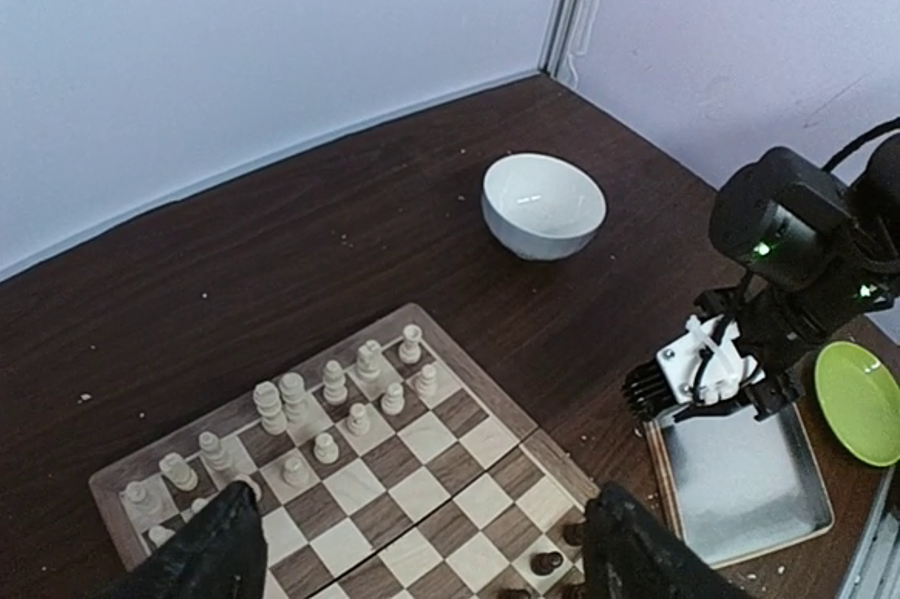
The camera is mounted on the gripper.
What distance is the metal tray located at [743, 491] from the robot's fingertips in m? 0.394 metres
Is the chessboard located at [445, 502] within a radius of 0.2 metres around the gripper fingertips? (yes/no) no
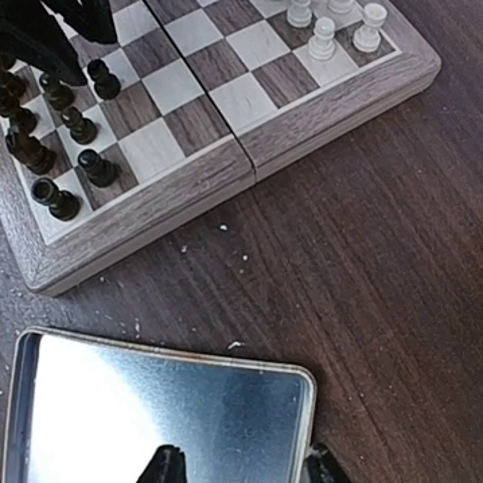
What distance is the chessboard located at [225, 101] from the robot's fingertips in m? 0.204 metres
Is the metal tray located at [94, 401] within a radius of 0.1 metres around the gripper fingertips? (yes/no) no
